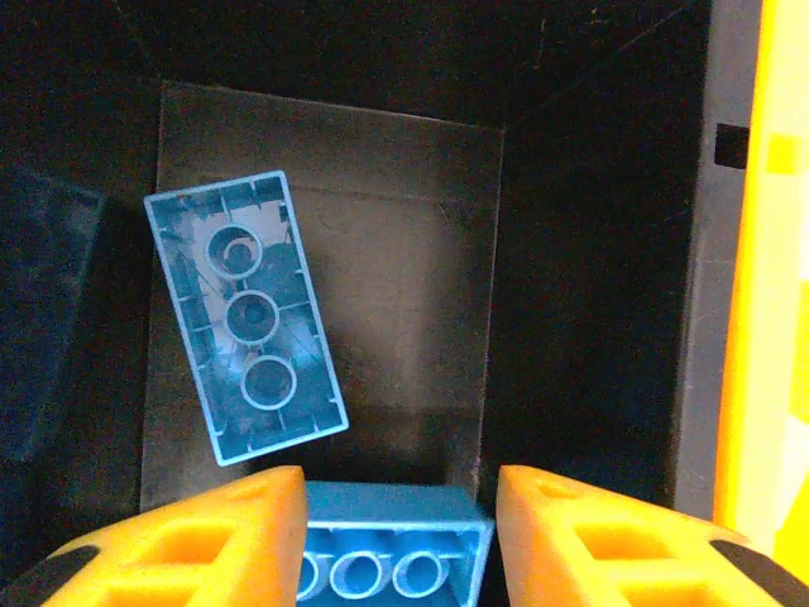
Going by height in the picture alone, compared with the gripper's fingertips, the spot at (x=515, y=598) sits lower.
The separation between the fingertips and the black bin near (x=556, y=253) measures 3 inches.
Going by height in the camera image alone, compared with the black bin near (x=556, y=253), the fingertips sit lower.
